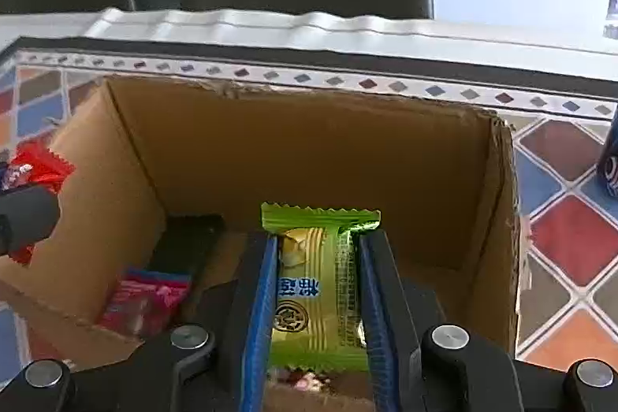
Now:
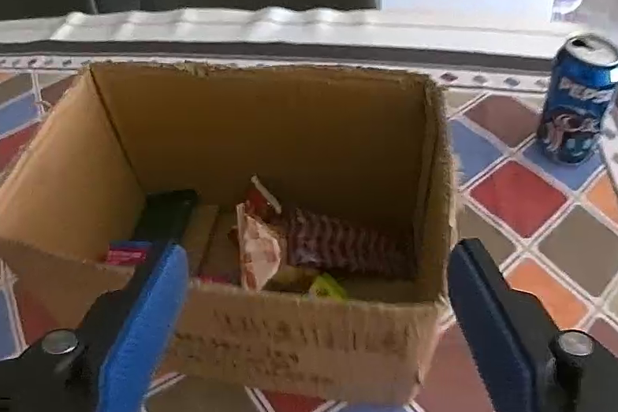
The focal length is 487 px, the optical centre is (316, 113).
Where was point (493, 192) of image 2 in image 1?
[549, 232]
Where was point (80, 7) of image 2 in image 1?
[117, 3]
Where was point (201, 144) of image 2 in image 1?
[230, 169]
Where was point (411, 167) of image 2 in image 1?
[466, 209]
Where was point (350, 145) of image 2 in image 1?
[398, 182]
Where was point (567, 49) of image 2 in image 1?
out of view
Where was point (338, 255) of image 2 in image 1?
hidden
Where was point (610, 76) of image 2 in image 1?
out of view
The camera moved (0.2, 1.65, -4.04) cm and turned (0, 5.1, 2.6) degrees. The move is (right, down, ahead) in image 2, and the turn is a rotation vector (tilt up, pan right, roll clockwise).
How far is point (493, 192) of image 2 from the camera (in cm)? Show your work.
Same point in image 1: (549, 232)
Lens distortion: too large to triangulate
Depth ≈ 39.5 cm
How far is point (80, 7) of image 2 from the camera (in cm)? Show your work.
Same point in image 1: (117, 3)
Lens distortion: too large to triangulate
Depth ≈ 84.5 cm
